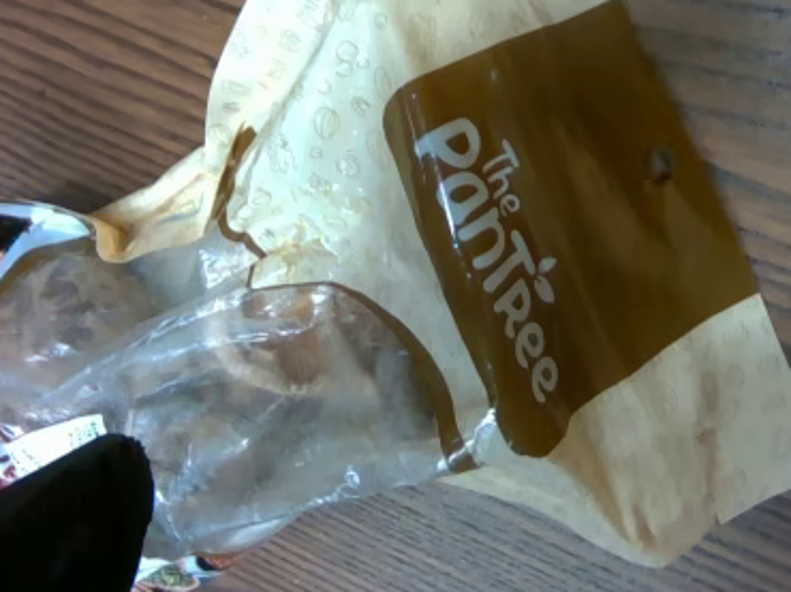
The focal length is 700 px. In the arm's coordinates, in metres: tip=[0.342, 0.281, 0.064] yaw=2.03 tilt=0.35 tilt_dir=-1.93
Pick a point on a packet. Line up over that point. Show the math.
Packet: at (415, 293)
Where the gripper would land: (525, 391)
Gap right in the picture ≈ -0.022 m
Gap up in the picture ≈ 0.015 m
Picture right, in the arm's axes = (cos(yaw), sin(yaw)) = (cos(2.03), sin(2.03)) = (-0.443, 0.896)
Picture up, in the arm's axes = (-sin(yaw), cos(yaw)) = (-0.896, -0.443)
Move = gap right * picture right + gap up * picture up = -0.022 * (-0.443, 0.896) + 0.015 * (-0.896, -0.443) = (-0.004, -0.026) m
Goal = tip + move = (0.342, 0.281) + (-0.004, -0.026) = (0.338, 0.255) m
Length of the move = sqrt((-0.004)^2 + (-0.026)^2) = 0.026 m
Lined up before moving (within 0.02 m)? 0.026 >= 0.02, so no
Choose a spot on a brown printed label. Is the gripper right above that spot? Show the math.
Brown printed label: at (576, 231)
Where the gripper would land: (525, 391)
Gap right in the picture ≈ 0.006 m
Gap up in the picture ≈ 0.026 m
Picture right, in the arm's axes = (cos(yaw), sin(yaw)) = (cos(2.03), sin(2.03)) = (-0.443, 0.896)
Picture up, in the arm's axes = (-sin(yaw), cos(yaw)) = (-0.896, -0.443)
Move = gap right * picture right + gap up * picture up = 0.006 * (-0.443, 0.896) + 0.026 * (-0.896, -0.443) = (-0.026, -0.006) m
Goal = tip + move = (0.342, 0.281) + (-0.026, -0.006) = (0.316, 0.275) m
Length of the move = sqrt((-0.026)^2 + (-0.006)^2) = 0.027 m
Lined up (within 0.02 m)? 0.027 >= 0.02, so no
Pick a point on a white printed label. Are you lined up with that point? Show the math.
White printed label: at (50, 437)
Where the gripper would land: (525, 391)
Gap right in the picture ≈ -0.119 m
Gap up in the picture ≈ -0.030 m
Picture right, in the arm's axes = (cos(yaw), sin(yaw)) = (cos(2.03), sin(2.03)) = (-0.443, 0.896)
Picture up, in the arm's axes = (-sin(yaw), cos(yaw)) = (-0.896, -0.443)
Move = gap right * picture right + gap up * picture up = -0.119 * (-0.443, 0.896) + (-0.030) * (-0.896, -0.443) = (0.080, -0.093) m
Goal = tip + move = (0.342, 0.281) + (0.080, -0.093) = (0.422, 0.188) m
Length of the move = sqrt(0.080^2 + (-0.093)^2) = 0.123 m
Lined up (within 0.02 m)? 0.123 >= 0.02, so no
